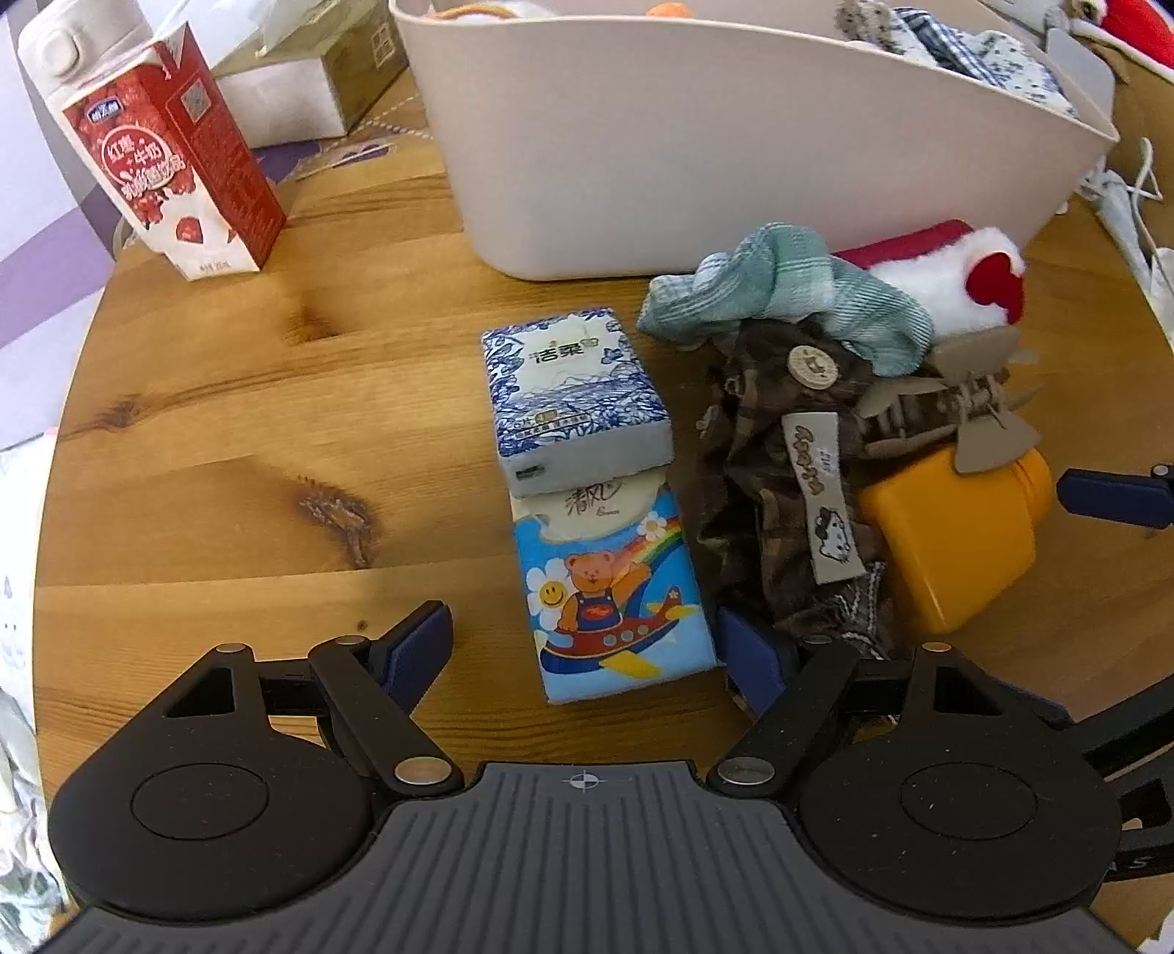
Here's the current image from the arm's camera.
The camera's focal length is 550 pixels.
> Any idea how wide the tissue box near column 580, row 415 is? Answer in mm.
40 mm
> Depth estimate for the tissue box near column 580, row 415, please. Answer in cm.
13.1 cm
